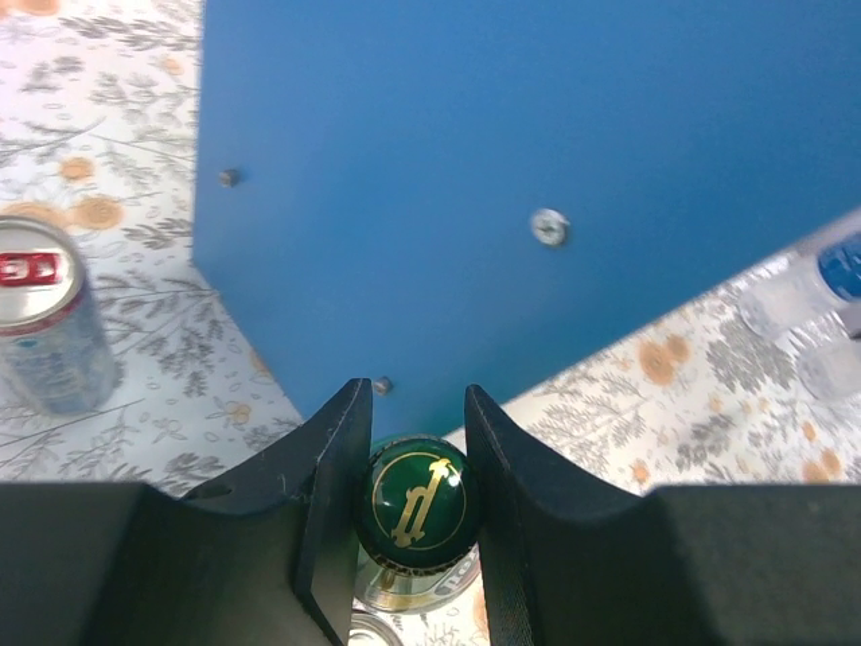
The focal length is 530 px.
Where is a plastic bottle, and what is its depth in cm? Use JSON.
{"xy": [821, 283], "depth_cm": 53.5}
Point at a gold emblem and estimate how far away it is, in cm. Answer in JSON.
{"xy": [420, 497], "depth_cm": 10.3}
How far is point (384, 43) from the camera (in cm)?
15.3
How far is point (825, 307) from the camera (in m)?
0.549
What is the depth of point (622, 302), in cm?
13.5
